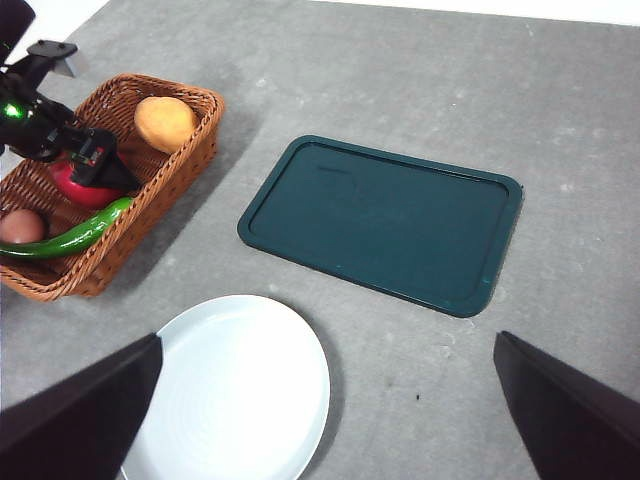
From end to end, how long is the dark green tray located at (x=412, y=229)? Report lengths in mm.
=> 265 mm
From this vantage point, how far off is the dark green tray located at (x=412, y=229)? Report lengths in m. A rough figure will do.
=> 0.45 m
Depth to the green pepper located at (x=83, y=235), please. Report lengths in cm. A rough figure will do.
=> 48 cm
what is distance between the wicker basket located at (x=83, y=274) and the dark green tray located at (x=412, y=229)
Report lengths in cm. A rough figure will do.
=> 31 cm
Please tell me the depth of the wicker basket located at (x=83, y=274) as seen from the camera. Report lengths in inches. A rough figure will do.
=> 16 in
